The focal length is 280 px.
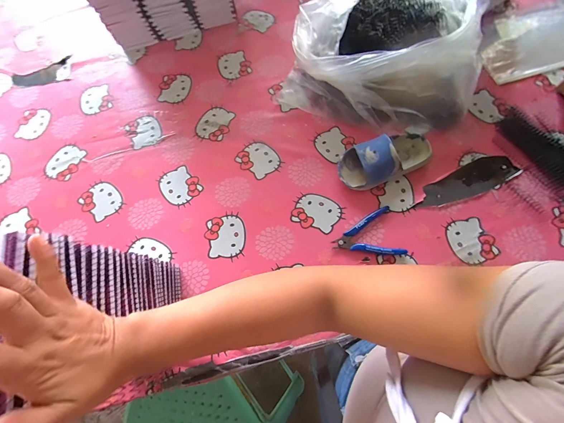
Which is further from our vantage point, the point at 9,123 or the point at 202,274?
the point at 9,123

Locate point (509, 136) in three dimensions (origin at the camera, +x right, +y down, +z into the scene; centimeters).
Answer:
(43.4, -14.3, 53.2)

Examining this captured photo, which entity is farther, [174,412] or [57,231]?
[174,412]

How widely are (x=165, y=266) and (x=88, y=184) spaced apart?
0.272m

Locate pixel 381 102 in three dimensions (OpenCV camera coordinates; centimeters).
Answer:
(18.7, -20.4, 52.4)

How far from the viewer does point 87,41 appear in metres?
0.694

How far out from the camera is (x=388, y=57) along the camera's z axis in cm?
49.4

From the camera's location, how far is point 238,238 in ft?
1.665

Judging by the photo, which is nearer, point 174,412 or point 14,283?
point 14,283

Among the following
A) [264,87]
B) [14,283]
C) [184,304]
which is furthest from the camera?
[264,87]

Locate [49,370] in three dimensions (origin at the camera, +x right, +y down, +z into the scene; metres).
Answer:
(-0.156, 0.107, 0.187)

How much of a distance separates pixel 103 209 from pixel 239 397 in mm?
519

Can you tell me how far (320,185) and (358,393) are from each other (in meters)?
0.334

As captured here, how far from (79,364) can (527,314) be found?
292 mm

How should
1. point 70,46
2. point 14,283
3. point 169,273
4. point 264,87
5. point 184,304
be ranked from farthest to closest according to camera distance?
point 70,46, point 264,87, point 169,273, point 184,304, point 14,283

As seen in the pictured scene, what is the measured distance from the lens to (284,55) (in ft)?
2.117

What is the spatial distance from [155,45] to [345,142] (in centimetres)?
52.2

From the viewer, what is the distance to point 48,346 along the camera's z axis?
19.1cm

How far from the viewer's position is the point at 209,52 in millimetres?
664

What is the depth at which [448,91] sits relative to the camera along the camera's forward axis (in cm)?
52.4

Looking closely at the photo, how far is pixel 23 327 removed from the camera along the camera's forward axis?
0.182 m

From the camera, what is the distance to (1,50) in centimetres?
70.1

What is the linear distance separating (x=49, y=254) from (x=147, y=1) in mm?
625
